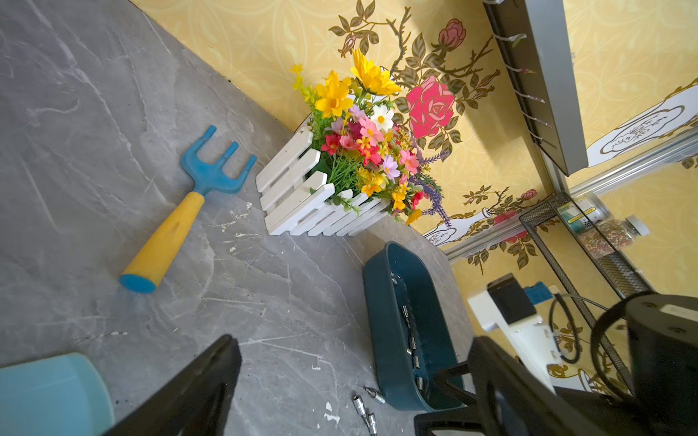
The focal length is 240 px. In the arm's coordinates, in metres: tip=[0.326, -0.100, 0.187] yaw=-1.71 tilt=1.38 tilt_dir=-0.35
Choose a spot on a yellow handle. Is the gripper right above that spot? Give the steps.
Yellow handle: at (144, 273)
Where the gripper would land: (173, 416)
Offset right in the image ~ -0.067 m
Offset up in the image ~ 0.073 m
Image right, in the arm's axes = (cos(yaw), sin(yaw)) = (cos(-1.71), sin(-1.71)) = (-0.139, -0.990)
Image up, in the arm's axes = (-sin(yaw), cos(yaw)) = (0.990, -0.139)
Move = offset right * image right + offset up * image up = -0.067 * (-0.139, -0.990) + 0.073 * (0.990, -0.139) = (0.082, 0.056) m
Target = tip + move = (0.326, -0.100) + (0.082, 0.056) = (0.408, -0.044) m
Distance to move = sqrt(0.082**2 + 0.056**2) = 0.099 m
Lined up (within 0.02 m)? 0.099 >= 0.02, so no
